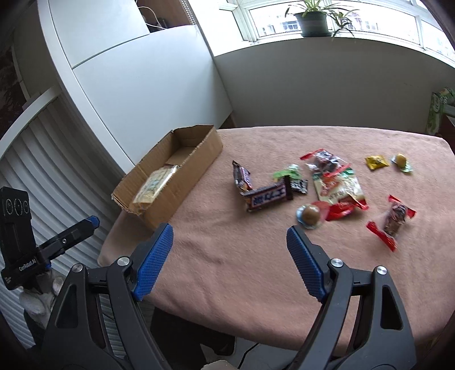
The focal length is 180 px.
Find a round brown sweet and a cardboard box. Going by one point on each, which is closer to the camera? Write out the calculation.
Round brown sweet: at (310, 215), depth ≈ 21.3 cm
Cardboard box: at (196, 154), depth ≈ 34.1 cm
Depths: 21.3 < 34.1
Answer: round brown sweet
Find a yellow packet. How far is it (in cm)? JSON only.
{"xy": [375, 162], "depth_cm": 22.9}
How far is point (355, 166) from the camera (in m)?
0.252
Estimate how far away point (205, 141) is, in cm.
35.4
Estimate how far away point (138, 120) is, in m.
0.447
